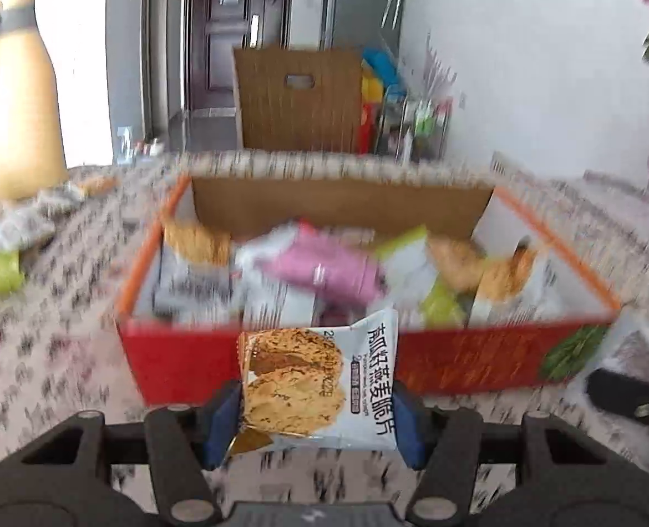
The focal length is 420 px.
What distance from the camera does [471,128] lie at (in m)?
1.791

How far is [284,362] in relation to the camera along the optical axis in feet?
0.495

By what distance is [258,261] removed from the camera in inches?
11.03

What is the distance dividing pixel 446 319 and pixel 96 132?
279.4cm

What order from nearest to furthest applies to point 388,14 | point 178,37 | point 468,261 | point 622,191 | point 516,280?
point 516,280 < point 468,261 < point 622,191 < point 388,14 < point 178,37

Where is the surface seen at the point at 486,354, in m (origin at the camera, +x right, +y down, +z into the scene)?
(0.097, 0.053, 0.231)

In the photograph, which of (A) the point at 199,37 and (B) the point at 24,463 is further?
(A) the point at 199,37

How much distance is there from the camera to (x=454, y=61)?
191.0cm

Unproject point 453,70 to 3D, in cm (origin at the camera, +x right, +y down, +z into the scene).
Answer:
(67.6, -102.0, 193.8)

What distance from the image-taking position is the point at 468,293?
284 millimetres

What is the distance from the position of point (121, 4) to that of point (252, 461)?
3080mm

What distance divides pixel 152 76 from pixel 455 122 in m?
2.815

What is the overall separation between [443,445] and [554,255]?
30.1 centimetres

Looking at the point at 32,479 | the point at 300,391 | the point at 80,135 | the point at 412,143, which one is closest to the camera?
the point at 32,479

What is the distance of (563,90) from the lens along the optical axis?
1.113 meters

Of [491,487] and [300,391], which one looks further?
[491,487]

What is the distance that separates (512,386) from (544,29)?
143.8 centimetres

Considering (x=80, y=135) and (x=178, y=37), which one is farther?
(x=178, y=37)

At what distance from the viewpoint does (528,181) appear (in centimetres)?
71.1

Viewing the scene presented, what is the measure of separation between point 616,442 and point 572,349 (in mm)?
81

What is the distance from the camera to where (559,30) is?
1072mm

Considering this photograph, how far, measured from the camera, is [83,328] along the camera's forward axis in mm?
282

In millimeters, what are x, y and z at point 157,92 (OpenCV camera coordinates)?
(-1562, -1644, 3475)
